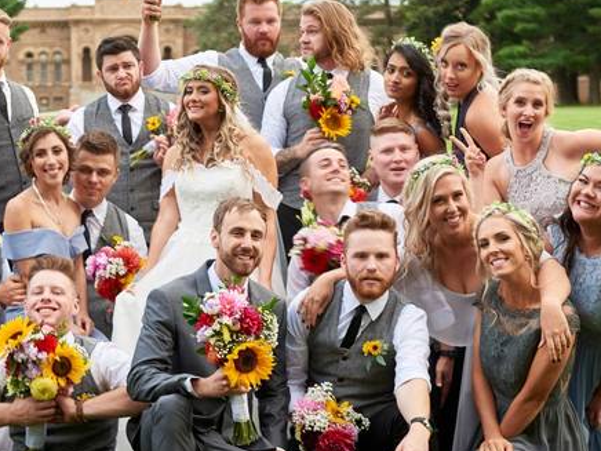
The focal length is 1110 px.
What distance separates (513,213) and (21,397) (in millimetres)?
2214

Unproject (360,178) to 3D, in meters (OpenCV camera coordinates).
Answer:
(0.33, -0.26, 6.34)

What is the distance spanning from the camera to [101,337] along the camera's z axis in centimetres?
595

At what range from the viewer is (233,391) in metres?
4.52

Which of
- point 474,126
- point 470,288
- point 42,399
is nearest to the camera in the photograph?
point 42,399

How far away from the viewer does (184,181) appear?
19.3ft

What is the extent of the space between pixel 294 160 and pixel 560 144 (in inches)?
66.2

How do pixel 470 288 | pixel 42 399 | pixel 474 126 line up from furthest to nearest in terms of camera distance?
pixel 474 126, pixel 470 288, pixel 42 399

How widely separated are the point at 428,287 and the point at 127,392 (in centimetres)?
153

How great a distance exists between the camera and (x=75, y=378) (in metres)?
4.54

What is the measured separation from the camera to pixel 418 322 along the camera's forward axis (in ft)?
16.4

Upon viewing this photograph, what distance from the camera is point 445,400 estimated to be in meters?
5.29

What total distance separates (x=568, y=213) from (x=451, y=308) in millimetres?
694

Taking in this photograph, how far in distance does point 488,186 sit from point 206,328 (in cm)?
202

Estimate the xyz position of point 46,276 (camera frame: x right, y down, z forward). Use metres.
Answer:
(-1.11, 0.22, 4.78)

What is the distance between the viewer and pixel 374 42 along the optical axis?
4674cm

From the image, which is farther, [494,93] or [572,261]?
[494,93]

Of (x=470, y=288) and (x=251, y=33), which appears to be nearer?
(x=470, y=288)

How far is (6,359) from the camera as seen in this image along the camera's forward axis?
455 cm

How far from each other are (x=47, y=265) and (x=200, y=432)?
1002mm

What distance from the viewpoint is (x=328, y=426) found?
4.75 m

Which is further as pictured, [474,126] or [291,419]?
[474,126]

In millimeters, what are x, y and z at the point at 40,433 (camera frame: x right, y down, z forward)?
(-1118, 897, 4698)
